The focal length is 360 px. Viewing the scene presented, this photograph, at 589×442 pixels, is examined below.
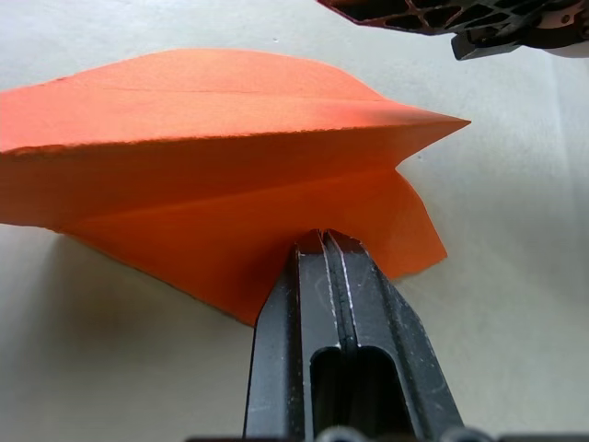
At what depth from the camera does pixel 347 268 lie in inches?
2.85

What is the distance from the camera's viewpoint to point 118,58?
0.132 metres

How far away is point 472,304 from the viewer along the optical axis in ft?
0.425

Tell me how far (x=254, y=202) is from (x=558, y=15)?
0.355ft

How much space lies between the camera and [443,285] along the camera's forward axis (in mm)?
127

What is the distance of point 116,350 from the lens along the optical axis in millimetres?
82

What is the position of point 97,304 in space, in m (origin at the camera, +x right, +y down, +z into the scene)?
(-0.047, 0.020, 0.086)

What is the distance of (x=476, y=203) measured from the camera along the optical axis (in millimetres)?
161

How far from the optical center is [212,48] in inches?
6.03

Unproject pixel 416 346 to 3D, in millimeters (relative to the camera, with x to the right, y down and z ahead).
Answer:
(21, 22, 62)

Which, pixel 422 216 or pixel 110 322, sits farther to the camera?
pixel 422 216

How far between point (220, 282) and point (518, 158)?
0.186 m

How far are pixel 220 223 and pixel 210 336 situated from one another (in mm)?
28

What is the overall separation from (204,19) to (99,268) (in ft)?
0.416

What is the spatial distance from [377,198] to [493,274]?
6.2 centimetres

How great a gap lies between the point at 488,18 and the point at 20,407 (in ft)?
0.497

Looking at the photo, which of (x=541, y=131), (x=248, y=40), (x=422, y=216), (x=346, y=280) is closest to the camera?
(x=346, y=280)

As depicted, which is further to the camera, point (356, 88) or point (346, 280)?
point (356, 88)

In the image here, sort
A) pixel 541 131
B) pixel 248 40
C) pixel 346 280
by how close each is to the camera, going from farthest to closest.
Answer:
1. pixel 541 131
2. pixel 248 40
3. pixel 346 280

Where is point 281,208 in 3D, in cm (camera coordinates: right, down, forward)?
(-0.4, -0.3, 10.1)

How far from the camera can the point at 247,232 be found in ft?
0.308

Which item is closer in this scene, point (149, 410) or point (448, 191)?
point (149, 410)

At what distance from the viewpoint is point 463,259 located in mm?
138
